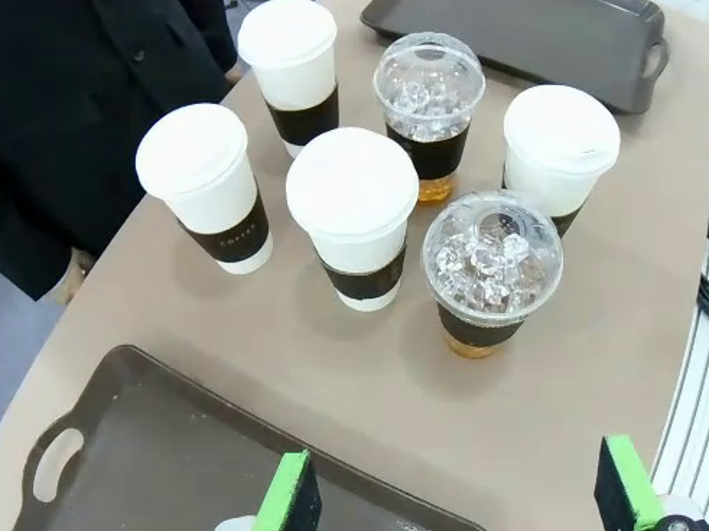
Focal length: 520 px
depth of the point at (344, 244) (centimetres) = 35
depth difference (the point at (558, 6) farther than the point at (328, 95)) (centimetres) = 18
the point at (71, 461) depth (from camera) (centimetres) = 43
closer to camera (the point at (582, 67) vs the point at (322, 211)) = point at (322, 211)
